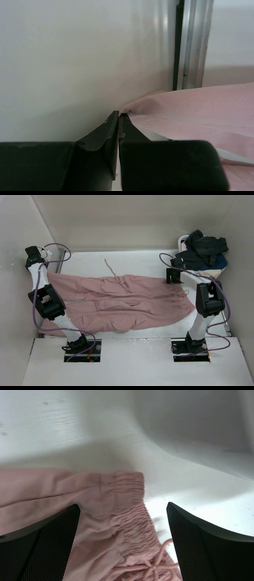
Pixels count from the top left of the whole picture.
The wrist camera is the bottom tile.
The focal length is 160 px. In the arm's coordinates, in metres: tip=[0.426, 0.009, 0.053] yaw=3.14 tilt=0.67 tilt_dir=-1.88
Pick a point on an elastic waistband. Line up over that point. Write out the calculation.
Elastic waistband: at (133, 505)
Spot straight below the gripper: (119, 501)
Gap right in the picture ≈ 0.015 m
Gap up in the picture ≈ -0.006 m
Picture right, in the arm's axes = (cos(yaw), sin(yaw)) = (cos(3.14), sin(3.14)) = (-1.000, 0.002)
Picture up, in the arm's axes = (-sin(yaw), cos(yaw)) = (-0.002, -1.000)
Move = gap right · picture right + gap up · picture up = 0.015 · (-1.000, 0.002) + (-0.006) · (-0.002, -1.000) = (-0.015, 0.006) m
New position = tip + move = (0.426, 0.009) + (-0.015, 0.006) = (0.411, 0.015) m
Distance to move = √((-0.015)² + 0.006²) = 0.016 m
Already lined up (within 0.02 m)? 0.016 < 0.02, so yes
